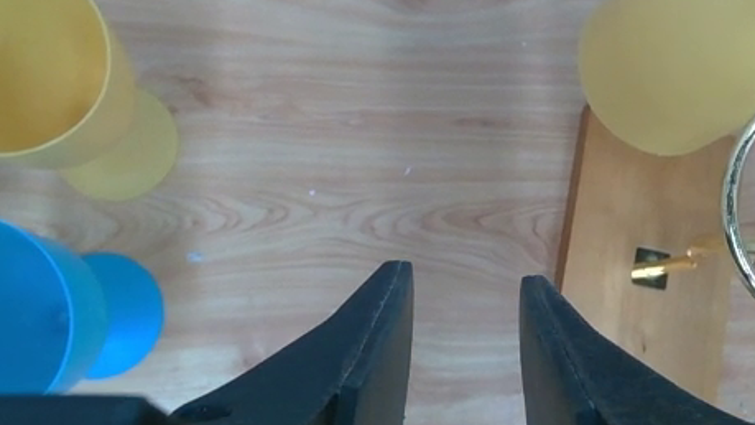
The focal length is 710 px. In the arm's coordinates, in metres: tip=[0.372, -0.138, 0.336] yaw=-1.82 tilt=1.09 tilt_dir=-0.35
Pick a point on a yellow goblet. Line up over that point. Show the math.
Yellow goblet: at (10, 58)
Spot straight below the gripper: (366, 325)
Gap right in the image ≈ -0.179 m
Gap up in the image ≈ 0.113 m
Image right, in the arm's axes = (cos(yaw), sin(yaw)) = (cos(-1.82), sin(-1.82)) = (-0.247, -0.969)
Image up, in the arm's axes = (-sin(yaw), cos(yaw)) = (0.969, -0.247)
Move = gap right × image right + gap up × image up = -0.179 × (-0.247, -0.969) + 0.113 × (0.969, -0.247) = (0.154, 0.146) m
New position = tip + move = (0.372, -0.138) + (0.154, 0.146) = (0.526, 0.008) m
Length of the move = √(0.154² + 0.146²) = 0.212 m
Lined up before moving (within 0.02 m)? 0.212 ≥ 0.02, so no
